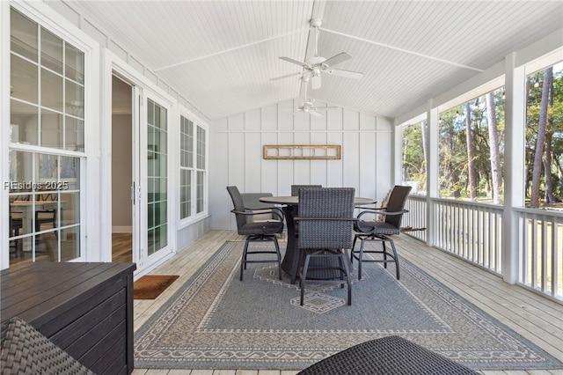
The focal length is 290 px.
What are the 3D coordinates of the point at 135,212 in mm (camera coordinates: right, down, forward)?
(-1783, 305, 3553)

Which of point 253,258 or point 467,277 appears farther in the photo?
point 253,258

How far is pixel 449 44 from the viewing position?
351cm

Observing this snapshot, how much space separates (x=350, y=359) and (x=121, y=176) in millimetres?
6708

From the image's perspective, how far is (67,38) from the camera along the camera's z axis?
2297mm

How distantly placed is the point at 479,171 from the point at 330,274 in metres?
2.87

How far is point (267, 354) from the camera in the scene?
190 centimetres

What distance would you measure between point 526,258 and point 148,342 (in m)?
3.75

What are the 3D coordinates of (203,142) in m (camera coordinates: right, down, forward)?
(-1.75, -1.02, 6.57)

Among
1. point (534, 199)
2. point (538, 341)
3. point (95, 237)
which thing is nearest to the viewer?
point (538, 341)

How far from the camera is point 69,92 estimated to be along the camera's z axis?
2.36 meters

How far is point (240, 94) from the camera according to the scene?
5879 mm

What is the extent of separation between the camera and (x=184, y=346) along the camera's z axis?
6.53 ft

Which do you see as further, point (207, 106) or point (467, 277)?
point (207, 106)

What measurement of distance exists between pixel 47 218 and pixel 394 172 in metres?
6.58

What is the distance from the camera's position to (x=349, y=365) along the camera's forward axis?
112cm

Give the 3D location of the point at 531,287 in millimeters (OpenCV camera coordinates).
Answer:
(2597, 1036, 3029)

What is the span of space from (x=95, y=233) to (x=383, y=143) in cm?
632

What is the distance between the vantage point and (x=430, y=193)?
5.21 metres

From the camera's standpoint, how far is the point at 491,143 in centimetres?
407

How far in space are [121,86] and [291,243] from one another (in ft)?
13.5

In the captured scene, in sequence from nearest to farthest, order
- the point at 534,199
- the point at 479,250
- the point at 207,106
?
the point at 534,199
the point at 479,250
the point at 207,106

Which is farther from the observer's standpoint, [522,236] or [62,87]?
[522,236]
